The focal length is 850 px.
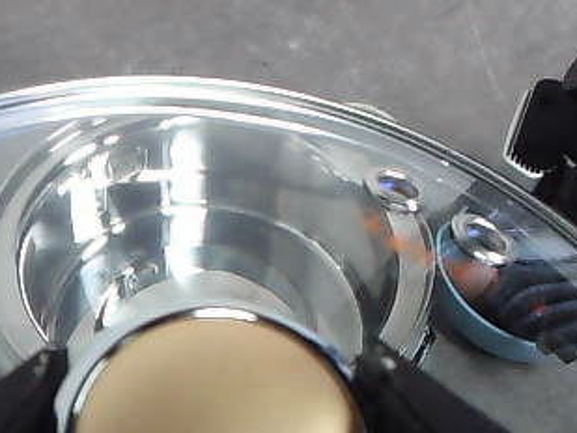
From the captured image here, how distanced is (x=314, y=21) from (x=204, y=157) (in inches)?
24.63

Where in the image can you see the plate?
(484, 312)

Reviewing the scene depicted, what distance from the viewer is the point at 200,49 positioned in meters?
0.765

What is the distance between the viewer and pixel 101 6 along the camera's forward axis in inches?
31.48

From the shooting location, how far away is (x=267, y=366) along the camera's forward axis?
109mm

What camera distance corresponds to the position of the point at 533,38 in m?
0.812

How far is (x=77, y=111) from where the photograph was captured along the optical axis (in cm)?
19.8

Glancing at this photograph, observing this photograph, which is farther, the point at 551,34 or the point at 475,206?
the point at 551,34

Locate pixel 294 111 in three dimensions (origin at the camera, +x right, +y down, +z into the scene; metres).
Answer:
(0.001, -0.026, 0.207)

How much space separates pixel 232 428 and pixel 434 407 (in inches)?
0.98

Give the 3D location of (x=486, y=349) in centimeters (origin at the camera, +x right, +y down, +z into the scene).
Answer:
(11.7, 7.9, 52.0)

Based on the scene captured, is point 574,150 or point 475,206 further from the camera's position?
point 574,150

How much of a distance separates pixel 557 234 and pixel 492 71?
59.4 cm

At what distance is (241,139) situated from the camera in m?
0.207

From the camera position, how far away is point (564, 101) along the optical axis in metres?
0.467

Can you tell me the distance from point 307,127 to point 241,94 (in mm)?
18

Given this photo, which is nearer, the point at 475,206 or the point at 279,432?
the point at 279,432

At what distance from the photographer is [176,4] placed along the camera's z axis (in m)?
0.807
